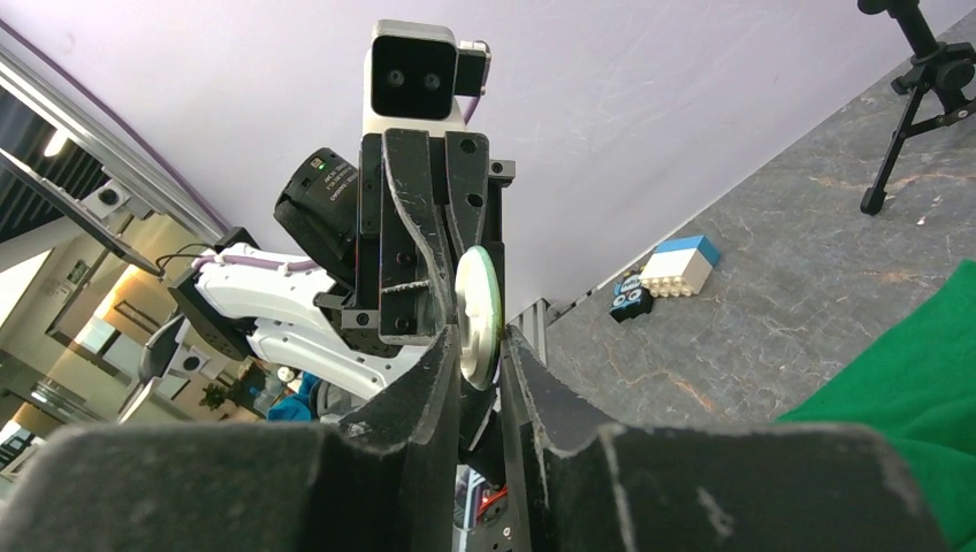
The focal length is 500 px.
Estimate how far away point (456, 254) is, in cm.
19.2
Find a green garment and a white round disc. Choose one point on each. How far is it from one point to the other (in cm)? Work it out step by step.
Green garment: at (902, 391), depth ≈ 30.3 cm
White round disc: at (475, 284), depth ≈ 14.2 cm
Gap in the image plane ≈ 26.8 cm
Depth gap = 30.3 - 14.2 = 16.1 cm
Total distance = √(gap in the image plane² + depth gap²) = √(26.8² + 16.1²) = 31.3 cm
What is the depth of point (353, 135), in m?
0.682
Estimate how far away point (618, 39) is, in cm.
60.9
